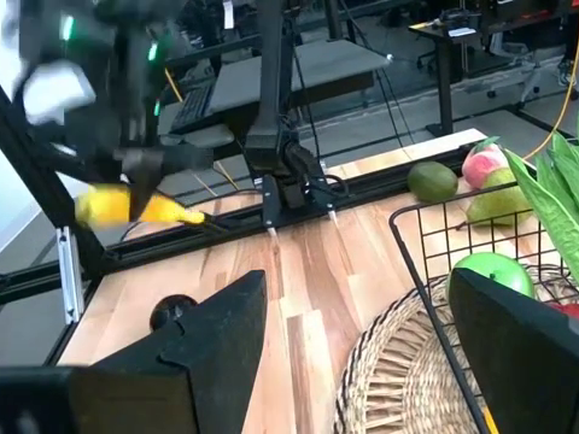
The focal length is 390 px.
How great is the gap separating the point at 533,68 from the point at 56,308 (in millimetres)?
3830

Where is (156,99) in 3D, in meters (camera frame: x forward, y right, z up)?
(0.394, -0.129, 0.115)

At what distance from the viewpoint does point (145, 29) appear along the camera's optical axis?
15.14 inches

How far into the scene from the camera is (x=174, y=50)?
41.9 centimetres

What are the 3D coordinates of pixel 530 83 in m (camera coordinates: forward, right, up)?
(3.120, 2.052, 1.139)

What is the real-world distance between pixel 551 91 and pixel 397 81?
4.410ft

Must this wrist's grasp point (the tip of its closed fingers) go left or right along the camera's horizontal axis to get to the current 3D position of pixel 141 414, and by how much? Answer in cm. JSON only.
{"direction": "left", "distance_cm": 3.9}

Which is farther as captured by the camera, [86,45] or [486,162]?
[486,162]

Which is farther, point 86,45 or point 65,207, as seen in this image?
point 65,207

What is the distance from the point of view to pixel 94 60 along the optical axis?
1.216ft

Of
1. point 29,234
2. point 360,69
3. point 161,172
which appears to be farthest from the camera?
point 29,234

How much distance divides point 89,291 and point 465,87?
357.3cm

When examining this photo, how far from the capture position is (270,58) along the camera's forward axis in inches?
23.60

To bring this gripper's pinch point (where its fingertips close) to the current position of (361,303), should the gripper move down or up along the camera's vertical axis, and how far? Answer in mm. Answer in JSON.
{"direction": "down", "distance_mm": 89}

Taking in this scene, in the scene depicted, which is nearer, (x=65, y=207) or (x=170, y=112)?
(x=65, y=207)

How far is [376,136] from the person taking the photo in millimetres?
3149

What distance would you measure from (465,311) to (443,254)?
443 millimetres

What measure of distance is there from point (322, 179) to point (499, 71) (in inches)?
137.21

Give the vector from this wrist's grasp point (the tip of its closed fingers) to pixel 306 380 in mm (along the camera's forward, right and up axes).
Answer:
(301, -2, -153)

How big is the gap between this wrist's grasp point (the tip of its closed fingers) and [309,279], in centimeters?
44.3

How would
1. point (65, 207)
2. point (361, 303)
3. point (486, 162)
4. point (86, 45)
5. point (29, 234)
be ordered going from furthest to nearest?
1. point (29, 234)
2. point (65, 207)
3. point (486, 162)
4. point (361, 303)
5. point (86, 45)

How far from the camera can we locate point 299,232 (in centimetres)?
65.4

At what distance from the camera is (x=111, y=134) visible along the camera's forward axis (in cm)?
39.2

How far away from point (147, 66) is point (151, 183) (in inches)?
4.56

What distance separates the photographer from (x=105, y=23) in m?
0.363

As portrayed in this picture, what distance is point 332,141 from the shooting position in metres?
3.306

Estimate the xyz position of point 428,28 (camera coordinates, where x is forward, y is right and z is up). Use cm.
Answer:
(244.7, 90.7, 122.8)
